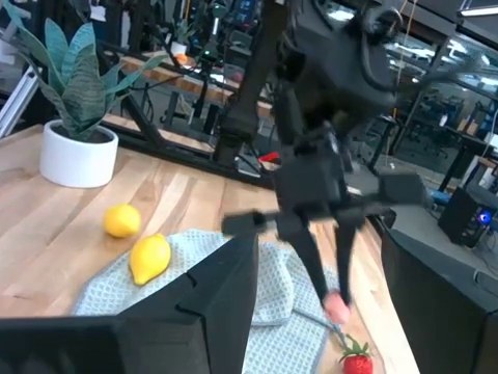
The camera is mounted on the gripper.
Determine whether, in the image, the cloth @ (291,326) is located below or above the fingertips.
below

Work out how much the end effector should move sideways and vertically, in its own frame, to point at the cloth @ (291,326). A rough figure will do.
2cm left, 25cm down

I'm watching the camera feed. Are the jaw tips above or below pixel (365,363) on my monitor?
above

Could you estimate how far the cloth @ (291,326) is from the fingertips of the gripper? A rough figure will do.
roughly 34cm

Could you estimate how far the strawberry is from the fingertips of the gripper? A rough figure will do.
roughly 36cm

